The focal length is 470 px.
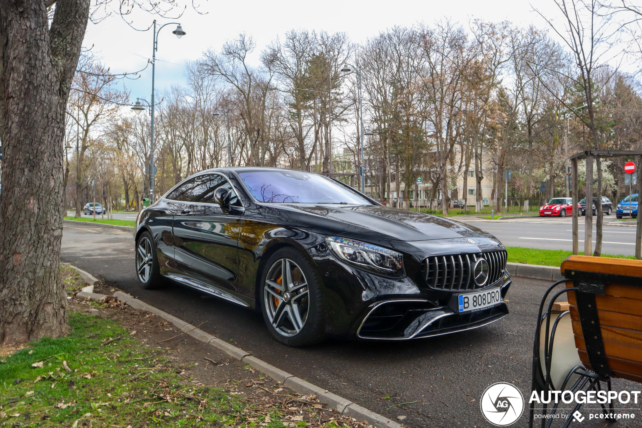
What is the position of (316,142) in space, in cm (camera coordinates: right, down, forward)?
(-40, -573, 3784)

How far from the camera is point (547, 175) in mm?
53250

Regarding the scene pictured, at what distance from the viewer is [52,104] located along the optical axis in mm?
3951

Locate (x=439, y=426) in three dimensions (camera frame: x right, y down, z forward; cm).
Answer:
(66, 118, 260)

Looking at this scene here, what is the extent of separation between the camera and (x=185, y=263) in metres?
5.39

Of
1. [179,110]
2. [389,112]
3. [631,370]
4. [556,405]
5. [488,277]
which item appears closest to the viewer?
[631,370]

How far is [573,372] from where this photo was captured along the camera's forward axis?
2.10 m

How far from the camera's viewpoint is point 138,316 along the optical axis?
492cm

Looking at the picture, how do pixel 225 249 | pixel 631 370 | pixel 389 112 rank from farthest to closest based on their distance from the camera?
pixel 389 112
pixel 225 249
pixel 631 370

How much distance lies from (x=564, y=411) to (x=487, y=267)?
4.12ft

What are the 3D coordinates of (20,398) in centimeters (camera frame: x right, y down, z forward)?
(-179, 110, 280)

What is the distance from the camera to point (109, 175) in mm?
57750

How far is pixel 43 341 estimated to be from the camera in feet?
12.4

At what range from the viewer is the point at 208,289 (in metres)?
4.94

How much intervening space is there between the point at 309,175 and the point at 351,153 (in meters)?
42.6

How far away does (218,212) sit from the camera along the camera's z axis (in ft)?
16.0

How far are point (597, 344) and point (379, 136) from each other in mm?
41829

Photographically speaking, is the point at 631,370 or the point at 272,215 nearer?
the point at 631,370

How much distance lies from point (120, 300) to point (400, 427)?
4.21m

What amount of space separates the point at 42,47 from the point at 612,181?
56.6 meters

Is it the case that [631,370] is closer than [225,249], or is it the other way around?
[631,370]

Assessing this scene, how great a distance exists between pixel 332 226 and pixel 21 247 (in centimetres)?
253
